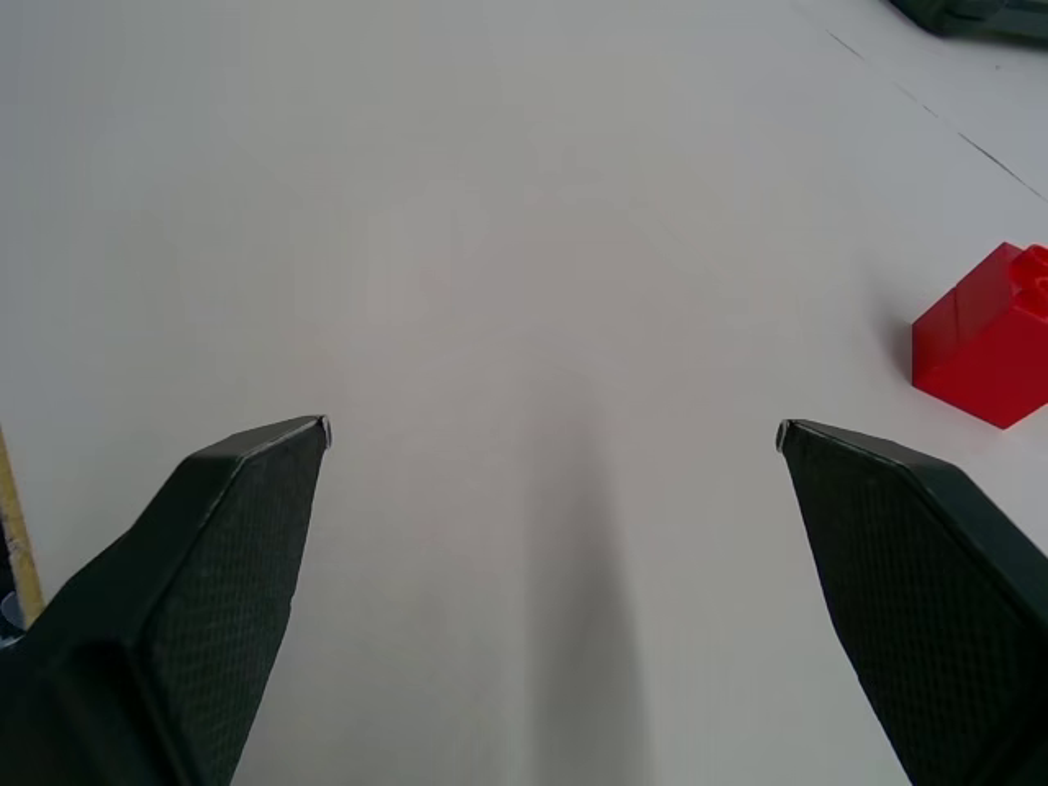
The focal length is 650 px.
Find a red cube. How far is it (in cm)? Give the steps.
Location: (986, 341)
Opposite edges: (979, 262), (979, 418)
Size in pixels = 418 - 262 = 156 px
True size ≈ 4.8 cm
Distance = focal length × true size / size in pixels = 650 × 4.8 / 156 = 20.0 cm
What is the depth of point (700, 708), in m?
0.128
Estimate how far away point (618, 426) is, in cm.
16.7
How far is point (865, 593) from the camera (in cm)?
7.6
